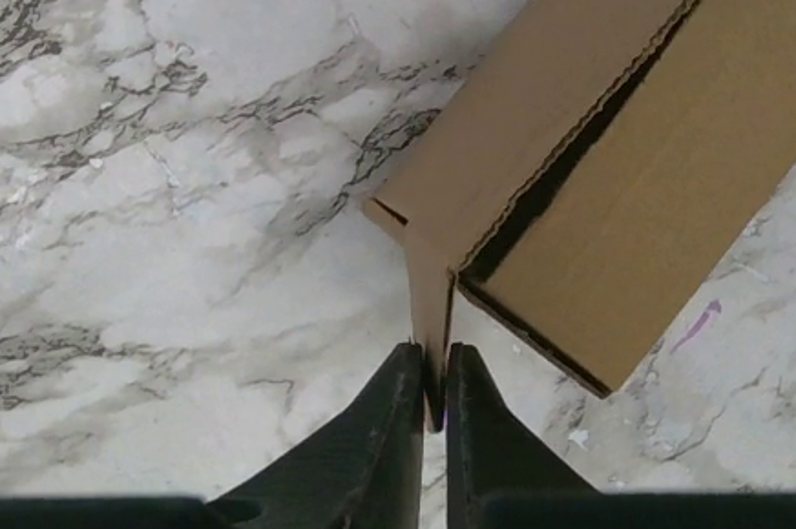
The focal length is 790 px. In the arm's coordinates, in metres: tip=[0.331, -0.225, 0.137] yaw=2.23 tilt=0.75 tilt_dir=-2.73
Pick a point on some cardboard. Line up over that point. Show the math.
Cardboard: pixel (572, 196)
Where the gripper would land: (366, 264)
Error right in the picture ≈ 0.031 m
Error up in the picture ≈ 0.029 m
Picture right, in the arm's axes = (cos(yaw), sin(yaw)) = (cos(2.23), sin(2.23)) = (-0.612, 0.790)
Picture up, in the arm's axes = (-sin(yaw), cos(yaw)) = (-0.790, -0.612)
Move = error right * picture right + error up * picture up = 0.031 * (-0.612, 0.790) + 0.029 * (-0.790, -0.612) = (-0.042, 0.007) m
Goal = tip + move = (0.331, -0.225) + (-0.042, 0.007) = (0.289, -0.218) m
Length of the move = sqrt((-0.042)^2 + 0.007^2) = 0.043 m
Lined up before moving (within 0.02 m)? 0.043 >= 0.02, so no
